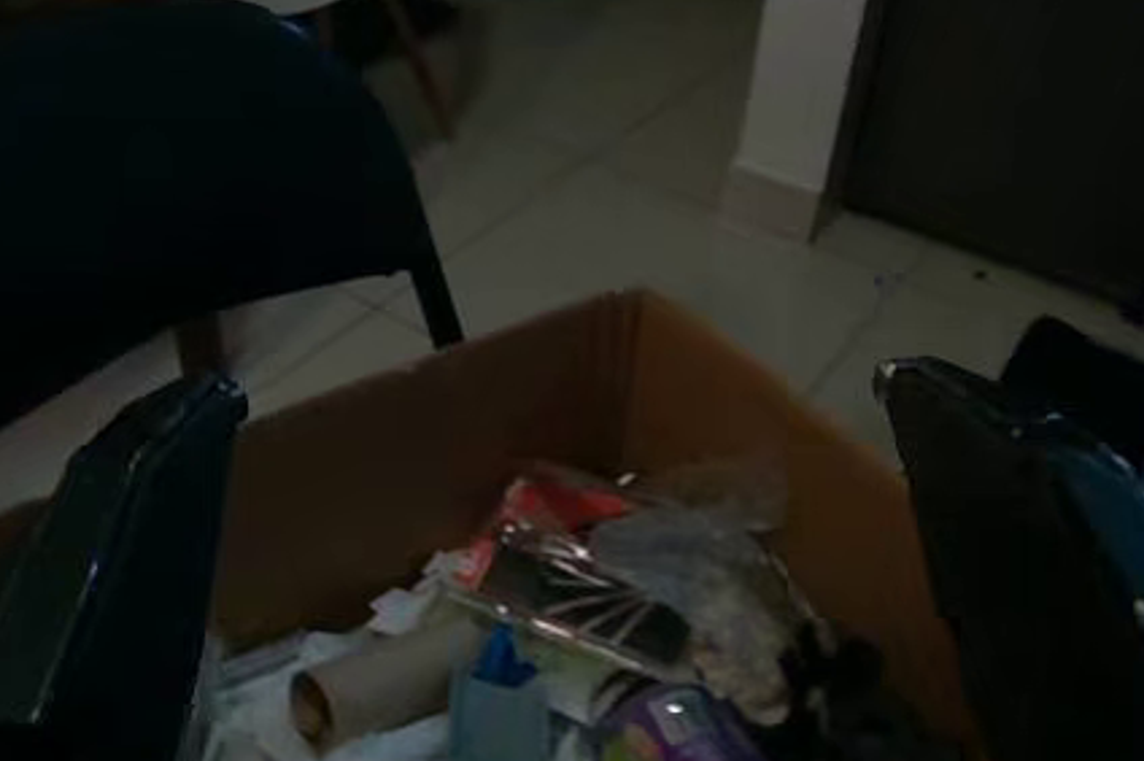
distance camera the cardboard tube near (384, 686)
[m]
0.502 m
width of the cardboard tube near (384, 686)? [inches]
1.5 in
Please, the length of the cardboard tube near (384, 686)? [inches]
3.4 in
